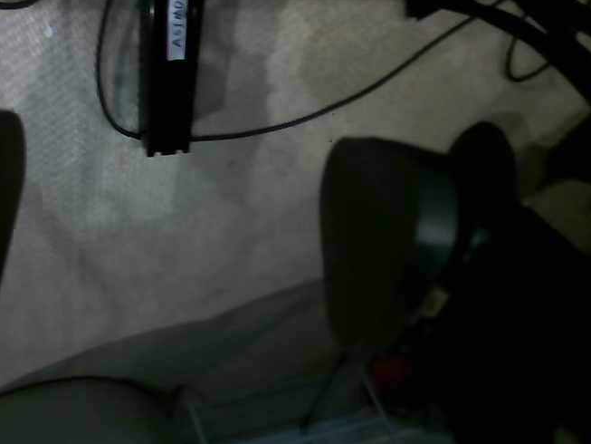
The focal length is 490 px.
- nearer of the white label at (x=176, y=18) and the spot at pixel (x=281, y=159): The white label at (x=176, y=18).
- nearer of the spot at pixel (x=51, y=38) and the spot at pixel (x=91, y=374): The spot at pixel (x=51, y=38).
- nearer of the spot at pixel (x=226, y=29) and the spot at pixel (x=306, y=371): The spot at pixel (x=226, y=29).
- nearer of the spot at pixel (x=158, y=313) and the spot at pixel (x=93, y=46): The spot at pixel (x=93, y=46).
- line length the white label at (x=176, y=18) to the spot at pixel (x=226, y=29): 124 mm.
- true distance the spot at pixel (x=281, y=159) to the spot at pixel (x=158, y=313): 449 mm.
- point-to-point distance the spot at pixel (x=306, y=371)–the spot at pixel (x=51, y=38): 1281 mm.
